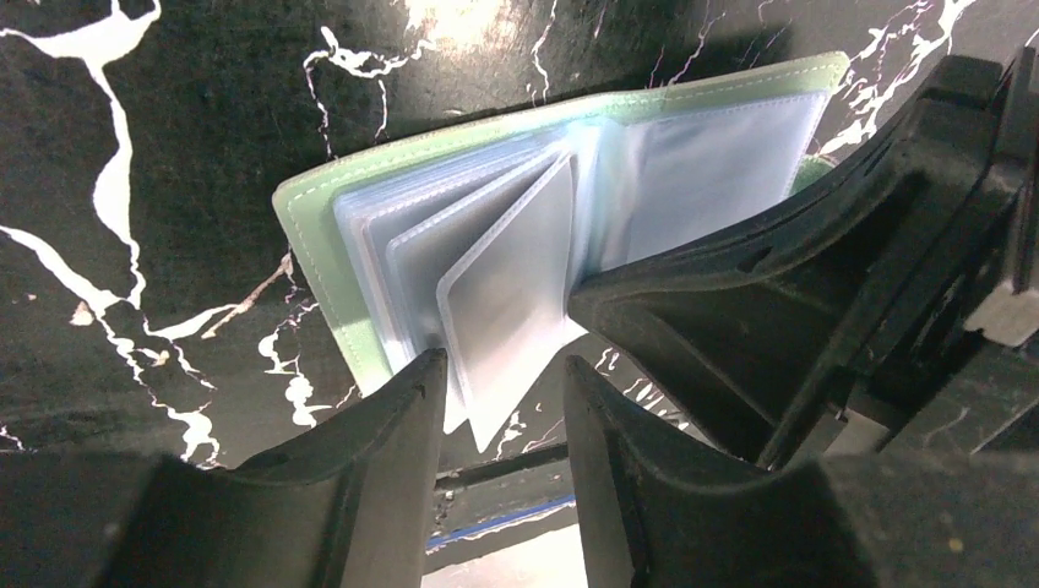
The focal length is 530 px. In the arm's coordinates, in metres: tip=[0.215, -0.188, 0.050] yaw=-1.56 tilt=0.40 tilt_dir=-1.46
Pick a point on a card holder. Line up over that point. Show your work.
Card holder: at (502, 287)
Where the gripper would land: (484, 328)
Error right in the image ≈ 0.007 m
Error up in the image ≈ 0.010 m
Image right, in the arm's axes = (cos(yaw), sin(yaw)) = (cos(-1.56), sin(-1.56)) = (0.011, -1.000)
Image up, in the arm's axes = (-sin(yaw), cos(yaw)) = (1.000, 0.011)
Move = error right * image right + error up * image up = 0.007 * (0.011, -1.000) + 0.010 * (1.000, 0.011) = (0.010, -0.007) m
Goal = tip + move = (0.215, -0.188) + (0.010, -0.007) = (0.225, -0.195) m
Distance to move = sqrt(0.010^2 + (-0.007)^2) = 0.012 m
Already lined up (within 0.02 m)? 0.012 < 0.02, so yes
